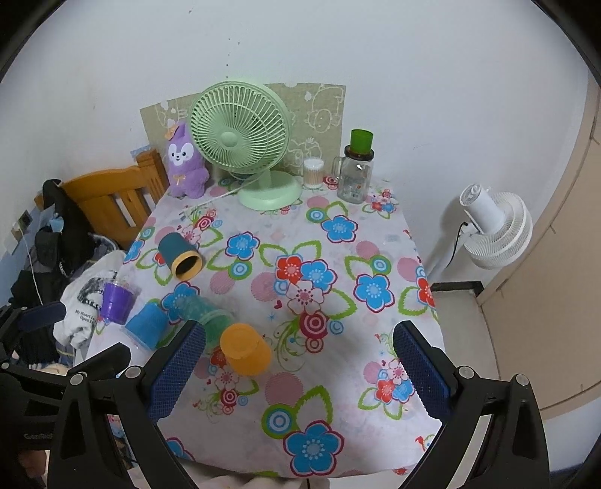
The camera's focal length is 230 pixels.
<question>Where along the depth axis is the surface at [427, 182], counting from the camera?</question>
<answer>about 670 millimeters</answer>
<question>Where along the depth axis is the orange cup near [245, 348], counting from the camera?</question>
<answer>about 272 millimeters</answer>
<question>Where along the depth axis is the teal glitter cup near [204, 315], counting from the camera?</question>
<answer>about 313 millimeters</answer>
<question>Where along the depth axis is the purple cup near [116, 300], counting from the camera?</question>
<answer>about 343 millimeters</answer>
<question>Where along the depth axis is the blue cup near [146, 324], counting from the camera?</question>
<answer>about 314 millimeters</answer>
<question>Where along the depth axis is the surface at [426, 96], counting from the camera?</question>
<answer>about 450 millimeters</answer>
